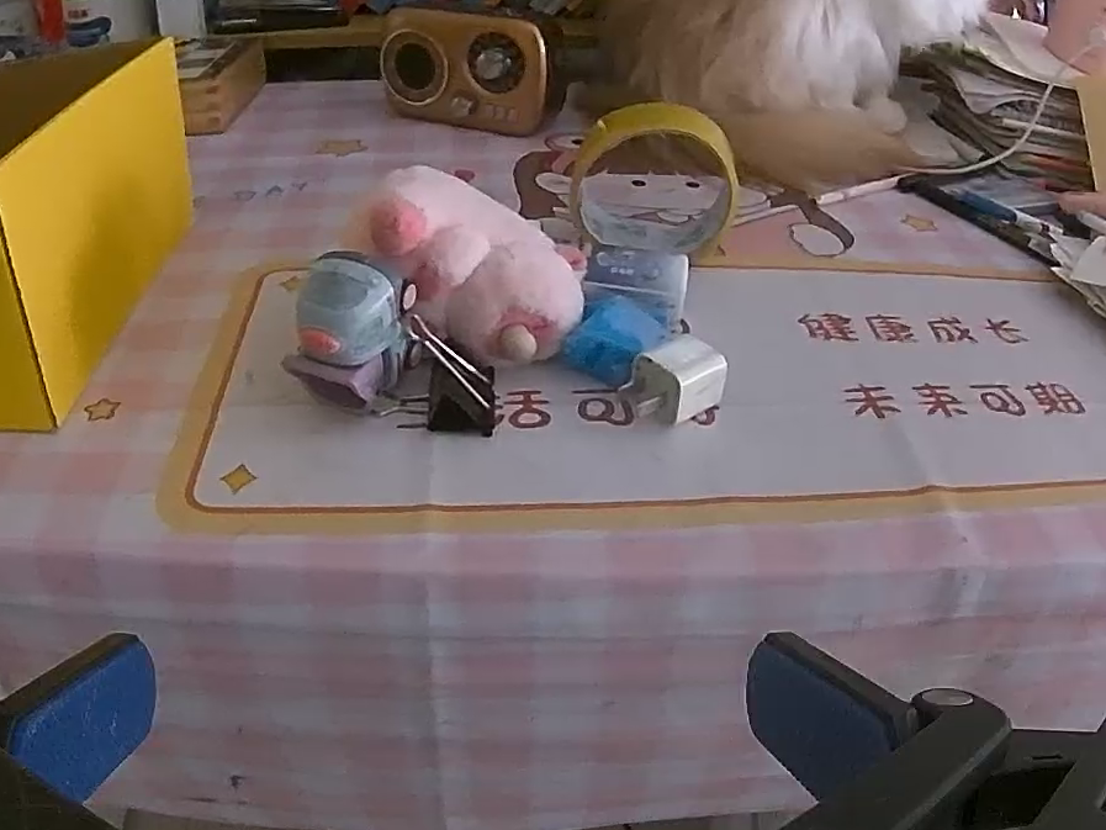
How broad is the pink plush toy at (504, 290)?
~59 mm
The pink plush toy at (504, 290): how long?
~101 mm
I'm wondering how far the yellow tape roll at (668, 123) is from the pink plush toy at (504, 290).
~149 mm
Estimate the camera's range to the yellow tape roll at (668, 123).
~441 mm
